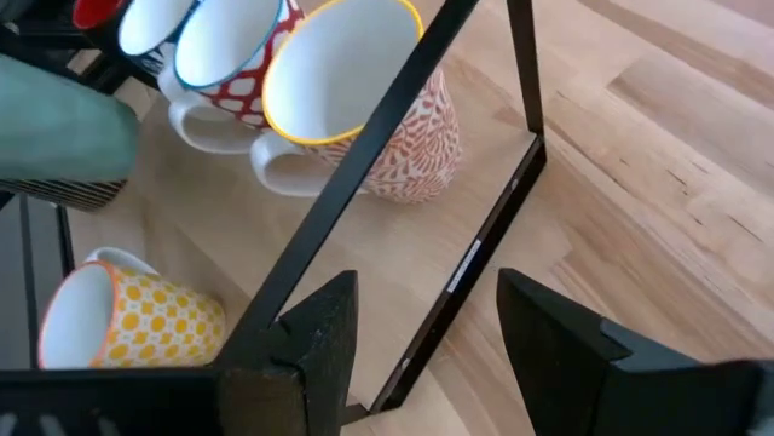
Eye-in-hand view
[request] How long is a straight line from the fingertips to the red-patterned mug at pixel [345, 52]?
(A) 19.4 cm (B) 13.3 cm
[reply] (B) 13.3 cm
[request] How long is a straight line from the fingertips to the yellow-dotted mug at pixel [127, 320]?
(A) 13.5 cm (B) 25.6 cm
[reply] (B) 25.6 cm
[request] How long is a straight line from the fingertips to the white handle at pixel [299, 183]?
(A) 8.2 cm (B) 3.2 cm (C) 13.0 cm (D) 5.2 cm
[reply] (C) 13.0 cm
